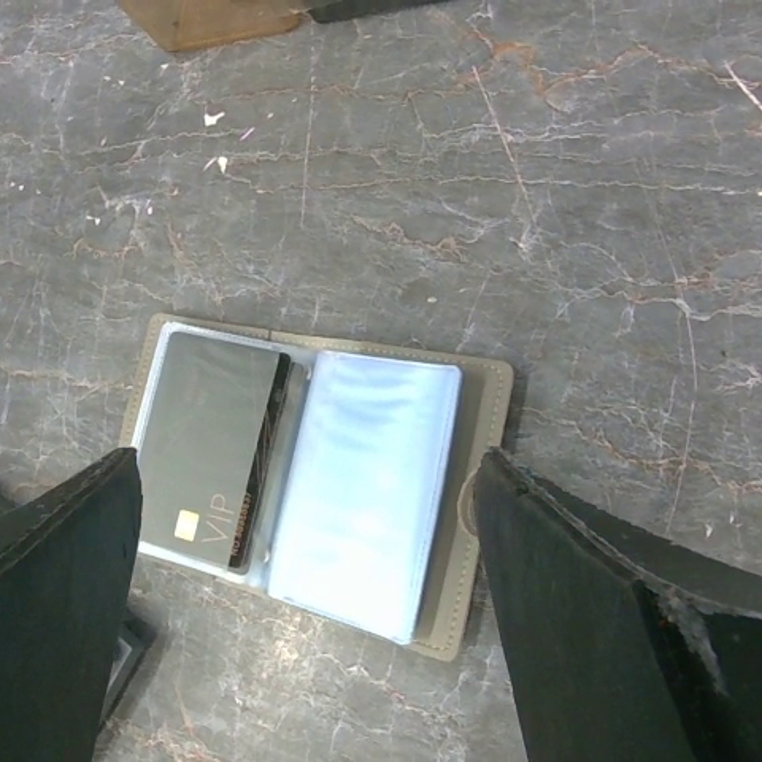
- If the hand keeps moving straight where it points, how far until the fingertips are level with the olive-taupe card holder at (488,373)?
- Roughly 7.9 centimeters.
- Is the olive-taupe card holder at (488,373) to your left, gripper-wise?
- no
